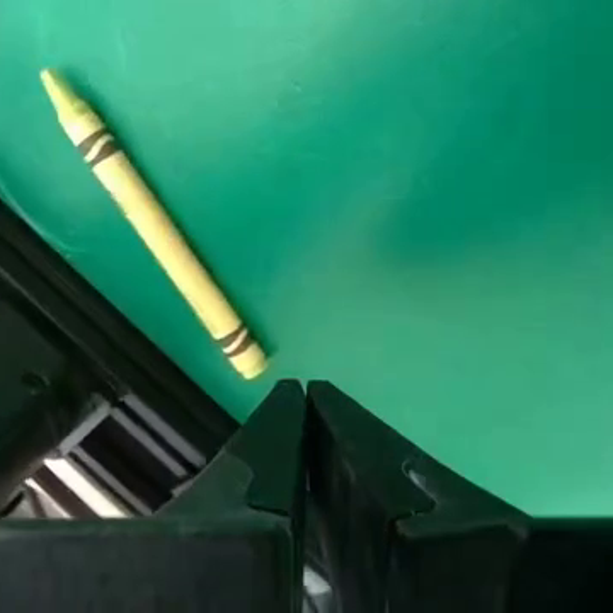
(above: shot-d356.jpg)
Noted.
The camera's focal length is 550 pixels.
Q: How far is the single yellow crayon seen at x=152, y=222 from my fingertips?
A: ~7.4 cm
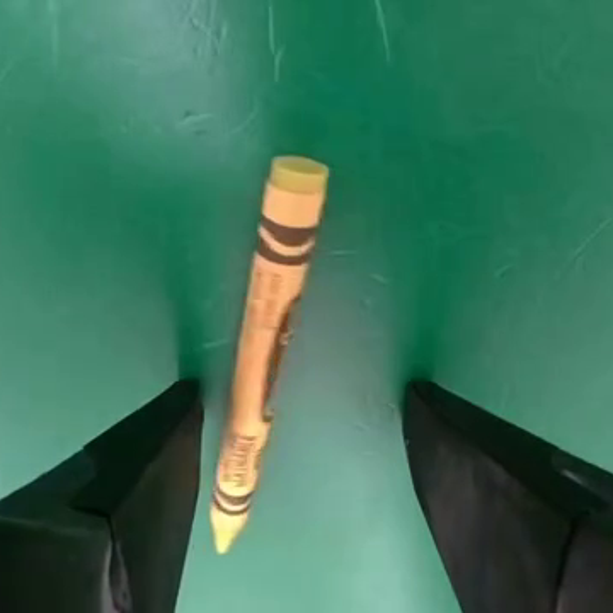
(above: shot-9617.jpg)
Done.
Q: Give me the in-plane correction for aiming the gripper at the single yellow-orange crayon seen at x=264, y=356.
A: left: 0.8 cm, then up: 1.3 cm
